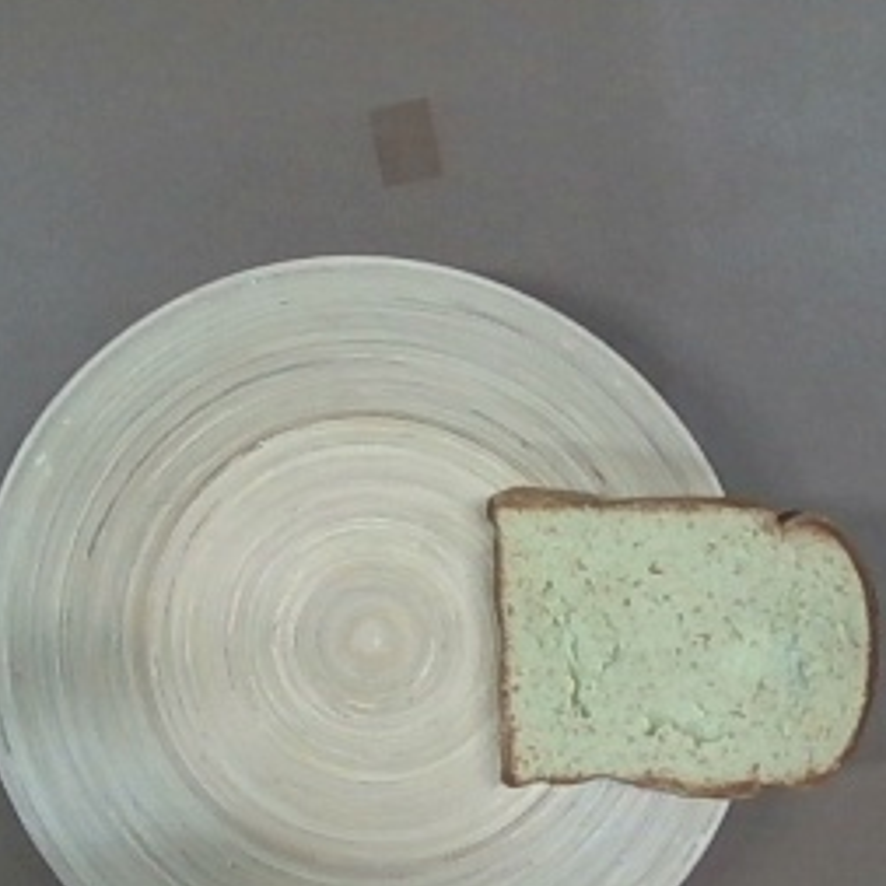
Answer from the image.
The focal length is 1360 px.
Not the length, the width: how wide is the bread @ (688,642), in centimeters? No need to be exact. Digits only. 14
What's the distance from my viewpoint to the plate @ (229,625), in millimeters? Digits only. 545
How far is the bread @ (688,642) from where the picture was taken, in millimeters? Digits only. 498
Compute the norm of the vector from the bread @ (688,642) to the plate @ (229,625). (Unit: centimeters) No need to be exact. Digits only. 18
